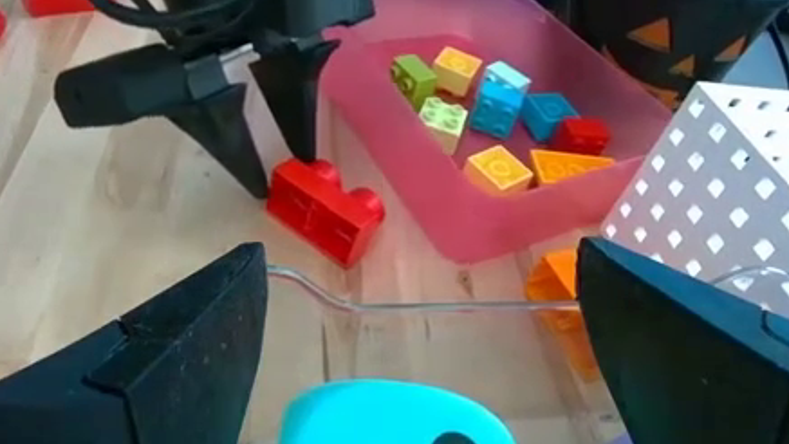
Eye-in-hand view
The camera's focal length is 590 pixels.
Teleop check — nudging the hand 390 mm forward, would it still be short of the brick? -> no
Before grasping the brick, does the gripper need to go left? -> yes
